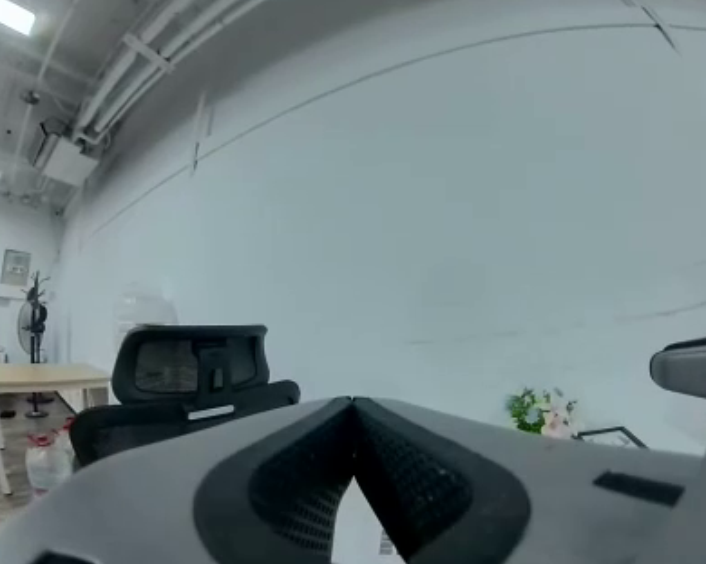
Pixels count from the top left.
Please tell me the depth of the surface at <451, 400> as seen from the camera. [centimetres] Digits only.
76.0
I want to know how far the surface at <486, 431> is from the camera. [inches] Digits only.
3.1
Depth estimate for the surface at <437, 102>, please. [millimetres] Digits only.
879
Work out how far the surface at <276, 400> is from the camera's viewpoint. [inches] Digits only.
24.9
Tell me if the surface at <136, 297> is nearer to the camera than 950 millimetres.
no
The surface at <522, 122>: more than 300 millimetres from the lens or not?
yes
